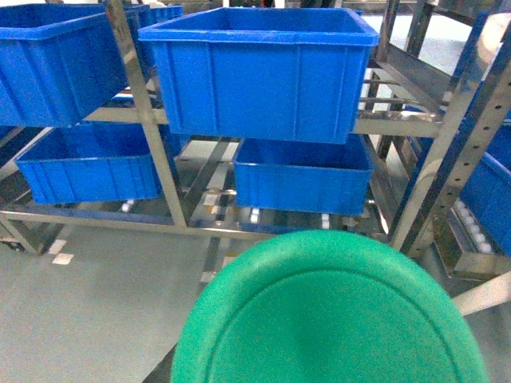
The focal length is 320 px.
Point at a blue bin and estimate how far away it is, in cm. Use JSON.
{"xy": [327, 187], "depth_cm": 99.9}
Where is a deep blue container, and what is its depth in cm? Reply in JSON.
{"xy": [62, 67], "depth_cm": 57.8}
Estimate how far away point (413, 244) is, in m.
1.003
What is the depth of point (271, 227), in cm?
101.2
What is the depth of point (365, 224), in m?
1.339
